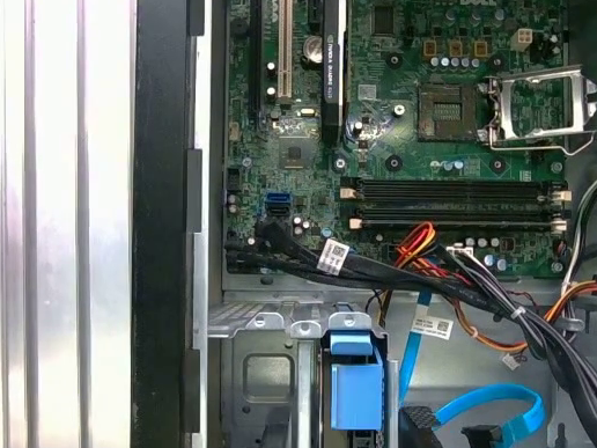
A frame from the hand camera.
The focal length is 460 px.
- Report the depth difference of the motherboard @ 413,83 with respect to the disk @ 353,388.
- Around 15.2 cm
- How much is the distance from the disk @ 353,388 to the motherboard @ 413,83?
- Around 23.4 cm
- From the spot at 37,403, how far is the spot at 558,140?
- Around 42.4 cm
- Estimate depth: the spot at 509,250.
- Around 31.8 cm
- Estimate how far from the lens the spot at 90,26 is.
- Around 36.3 cm
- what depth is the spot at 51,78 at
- Around 36.0 cm
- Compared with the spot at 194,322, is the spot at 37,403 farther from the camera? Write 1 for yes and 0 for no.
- 1
